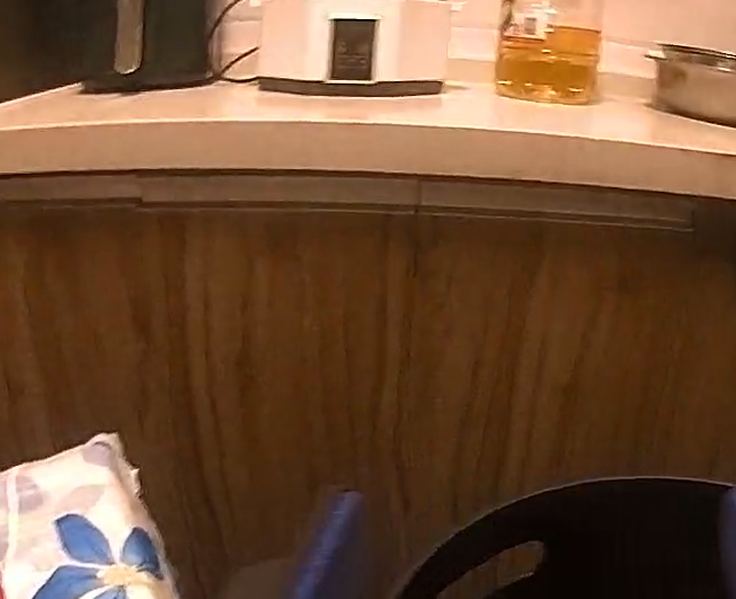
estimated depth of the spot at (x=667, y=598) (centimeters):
28
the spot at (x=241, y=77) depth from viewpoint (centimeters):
108
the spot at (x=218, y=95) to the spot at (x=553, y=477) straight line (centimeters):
64
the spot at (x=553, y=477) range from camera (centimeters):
80
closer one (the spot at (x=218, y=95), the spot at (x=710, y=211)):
spot at (x=710, y=211)
